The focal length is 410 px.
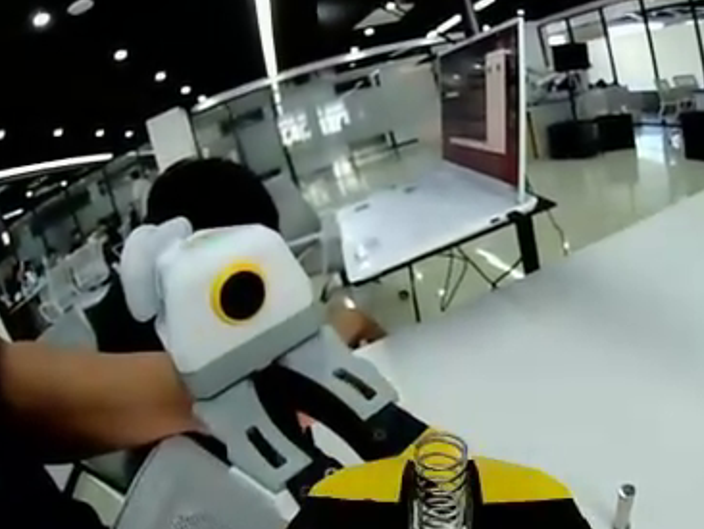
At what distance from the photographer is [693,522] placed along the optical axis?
176 millimetres

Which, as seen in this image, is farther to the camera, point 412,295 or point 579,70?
point 579,70

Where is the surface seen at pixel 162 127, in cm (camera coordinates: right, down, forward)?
(-265.7, -185.2, 497.4)

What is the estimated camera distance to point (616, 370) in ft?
1.196

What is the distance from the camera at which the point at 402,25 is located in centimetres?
484.9

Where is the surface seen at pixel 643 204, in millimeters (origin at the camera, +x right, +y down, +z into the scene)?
(2165, -488, 2495)

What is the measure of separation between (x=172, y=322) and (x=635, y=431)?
0.375m

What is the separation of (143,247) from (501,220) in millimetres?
430

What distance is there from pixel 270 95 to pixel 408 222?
209.56 inches

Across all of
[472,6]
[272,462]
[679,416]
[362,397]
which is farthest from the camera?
[472,6]

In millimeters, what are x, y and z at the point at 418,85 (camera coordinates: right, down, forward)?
(802, -2386, 5022)

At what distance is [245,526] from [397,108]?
17.798 ft

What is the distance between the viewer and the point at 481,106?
1.851 ft

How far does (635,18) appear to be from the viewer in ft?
12.408

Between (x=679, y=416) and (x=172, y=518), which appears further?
(x=679, y=416)

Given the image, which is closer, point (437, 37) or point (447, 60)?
point (447, 60)

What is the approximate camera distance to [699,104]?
125.04 inches

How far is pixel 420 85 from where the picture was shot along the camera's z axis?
501.9 cm

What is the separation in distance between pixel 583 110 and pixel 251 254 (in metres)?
5.487

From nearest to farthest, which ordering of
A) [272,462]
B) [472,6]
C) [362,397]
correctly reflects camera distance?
[272,462]
[362,397]
[472,6]

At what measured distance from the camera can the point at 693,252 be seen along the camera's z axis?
1.640ft

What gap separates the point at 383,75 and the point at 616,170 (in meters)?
3.173

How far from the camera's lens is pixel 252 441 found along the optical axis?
15.9 centimetres
